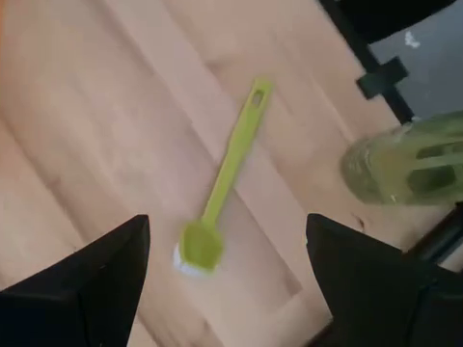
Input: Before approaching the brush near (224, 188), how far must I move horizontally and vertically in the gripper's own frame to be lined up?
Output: Right by 1.0 cm, down by 5.5 cm
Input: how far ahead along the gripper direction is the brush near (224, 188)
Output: Around 17.5 cm
